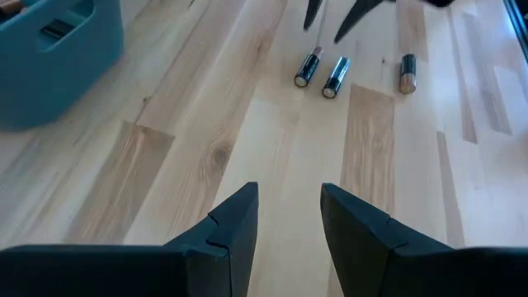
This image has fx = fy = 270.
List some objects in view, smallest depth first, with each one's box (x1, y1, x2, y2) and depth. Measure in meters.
- blue plastic bin: [0, 0, 124, 130]; 0.156 m
- battery: [322, 57, 351, 99]; 0.242 m
- battery: [295, 46, 323, 87]; 0.249 m
- battery: [399, 54, 417, 95]; 0.266 m

